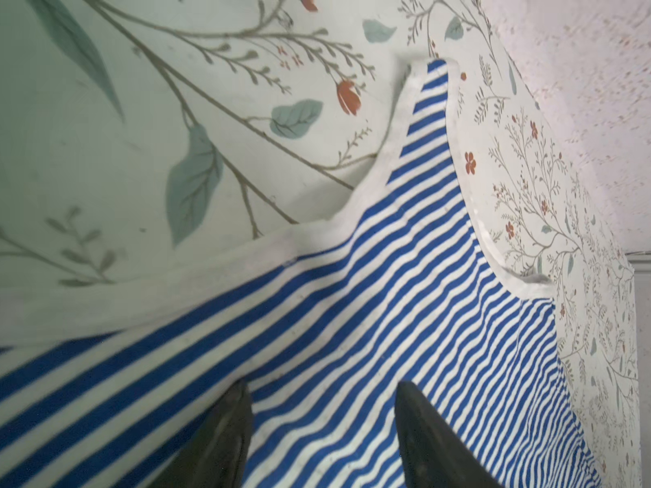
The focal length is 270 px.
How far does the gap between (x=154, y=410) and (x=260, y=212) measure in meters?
0.066

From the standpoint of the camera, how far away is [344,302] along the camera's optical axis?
12.1cm

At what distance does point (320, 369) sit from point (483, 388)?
5.09 inches

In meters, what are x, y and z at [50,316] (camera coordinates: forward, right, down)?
(0.071, -0.071, 0.018)

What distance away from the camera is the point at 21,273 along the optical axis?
69mm

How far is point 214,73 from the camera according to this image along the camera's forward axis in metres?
0.098

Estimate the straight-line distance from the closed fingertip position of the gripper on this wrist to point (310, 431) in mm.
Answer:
23

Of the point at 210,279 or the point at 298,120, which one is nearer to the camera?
the point at 210,279

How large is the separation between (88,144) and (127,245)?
2.8cm

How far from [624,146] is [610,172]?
49 millimetres

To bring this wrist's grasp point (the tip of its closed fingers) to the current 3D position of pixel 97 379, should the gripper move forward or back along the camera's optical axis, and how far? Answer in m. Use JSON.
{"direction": "back", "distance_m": 0.020}

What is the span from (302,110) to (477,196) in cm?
14.1

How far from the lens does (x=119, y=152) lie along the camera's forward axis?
0.082m

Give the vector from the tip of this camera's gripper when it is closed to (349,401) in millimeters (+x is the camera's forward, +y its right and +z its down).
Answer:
(24, 10, 13)

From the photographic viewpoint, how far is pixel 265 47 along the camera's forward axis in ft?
0.362

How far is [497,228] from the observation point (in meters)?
0.204

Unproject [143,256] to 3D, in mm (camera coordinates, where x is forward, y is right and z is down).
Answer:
(83, -55, 3)

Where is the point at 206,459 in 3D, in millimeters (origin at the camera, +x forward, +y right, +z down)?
(63, -27, 46)

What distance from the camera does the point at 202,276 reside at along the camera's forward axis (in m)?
0.091

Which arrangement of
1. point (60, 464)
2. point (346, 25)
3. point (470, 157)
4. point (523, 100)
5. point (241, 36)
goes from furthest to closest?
point (523, 100) → point (470, 157) → point (346, 25) → point (241, 36) → point (60, 464)

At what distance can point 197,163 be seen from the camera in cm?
9.3

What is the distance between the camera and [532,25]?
0.860ft

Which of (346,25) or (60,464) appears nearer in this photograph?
(60,464)

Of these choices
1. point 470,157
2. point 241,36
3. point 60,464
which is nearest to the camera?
point 60,464

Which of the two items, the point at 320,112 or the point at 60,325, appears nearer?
the point at 60,325

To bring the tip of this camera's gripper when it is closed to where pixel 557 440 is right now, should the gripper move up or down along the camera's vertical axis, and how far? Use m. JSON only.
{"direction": "down", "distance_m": 0.106}

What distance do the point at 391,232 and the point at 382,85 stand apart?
0.244 ft
